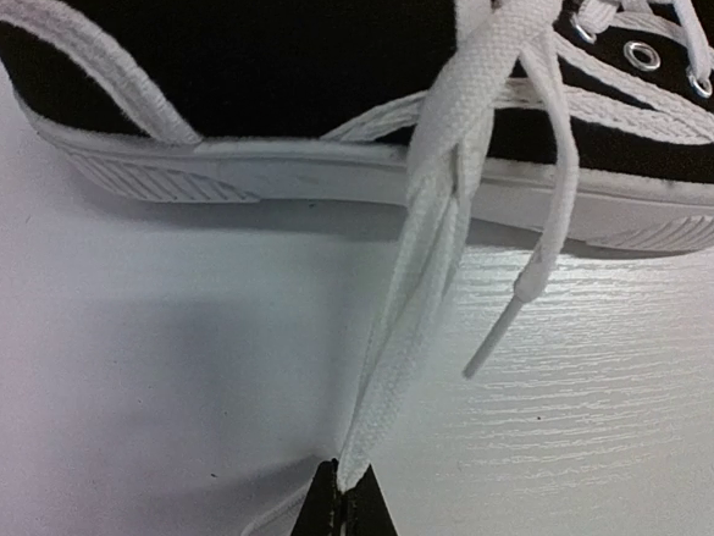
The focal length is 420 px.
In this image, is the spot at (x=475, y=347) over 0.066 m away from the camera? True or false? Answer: true
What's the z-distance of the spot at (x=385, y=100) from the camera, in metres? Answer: That's 0.062 m.
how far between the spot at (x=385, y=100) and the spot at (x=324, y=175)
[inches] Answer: Around 0.9 in.
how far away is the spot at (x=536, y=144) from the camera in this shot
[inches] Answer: That's 2.6 in.
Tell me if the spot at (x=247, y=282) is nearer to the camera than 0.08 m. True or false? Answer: false
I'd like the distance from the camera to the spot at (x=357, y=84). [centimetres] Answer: Roughly 6.1 cm from the viewpoint.
